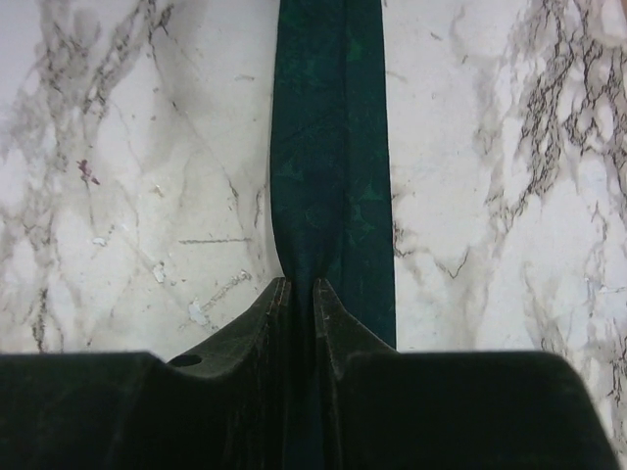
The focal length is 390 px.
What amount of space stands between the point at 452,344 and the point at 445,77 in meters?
0.135

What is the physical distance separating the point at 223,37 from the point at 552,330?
0.216 metres

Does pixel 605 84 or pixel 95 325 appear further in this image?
pixel 605 84

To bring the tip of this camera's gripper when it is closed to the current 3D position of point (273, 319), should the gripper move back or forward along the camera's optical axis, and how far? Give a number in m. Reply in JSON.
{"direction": "back", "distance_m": 0.048}

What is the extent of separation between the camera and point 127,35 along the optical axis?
19.0cm

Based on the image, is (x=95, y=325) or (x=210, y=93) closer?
(x=95, y=325)

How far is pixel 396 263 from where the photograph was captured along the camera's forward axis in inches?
7.09

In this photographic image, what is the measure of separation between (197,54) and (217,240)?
0.314 ft

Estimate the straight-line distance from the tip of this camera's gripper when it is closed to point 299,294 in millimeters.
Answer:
8

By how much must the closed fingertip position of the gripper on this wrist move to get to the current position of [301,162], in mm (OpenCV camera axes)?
(-1, -53, 23)

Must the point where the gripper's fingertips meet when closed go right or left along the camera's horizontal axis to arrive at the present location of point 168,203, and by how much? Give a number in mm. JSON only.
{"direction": "left", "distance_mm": 63}

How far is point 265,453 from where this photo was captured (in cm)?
8.7

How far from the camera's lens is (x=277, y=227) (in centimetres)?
16.7

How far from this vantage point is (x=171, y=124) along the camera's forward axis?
7.23 inches

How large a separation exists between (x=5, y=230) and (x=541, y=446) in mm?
211

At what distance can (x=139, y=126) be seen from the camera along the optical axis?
7.17 inches

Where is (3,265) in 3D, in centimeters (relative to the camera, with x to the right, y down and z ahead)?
(-13.7, 1.2, 16.6)

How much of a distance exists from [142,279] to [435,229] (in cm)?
13.7

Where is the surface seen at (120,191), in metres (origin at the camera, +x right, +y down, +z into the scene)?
(-0.090, -0.021, 0.176)

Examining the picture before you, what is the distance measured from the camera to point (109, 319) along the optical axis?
0.544ft

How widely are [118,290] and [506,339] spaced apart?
0.585 feet

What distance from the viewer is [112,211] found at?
0.174 metres

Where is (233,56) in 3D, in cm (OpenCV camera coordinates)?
(-4.2, -9.2, 19.2)

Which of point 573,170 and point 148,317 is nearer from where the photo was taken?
point 148,317

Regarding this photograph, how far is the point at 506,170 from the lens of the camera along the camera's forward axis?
19.3cm
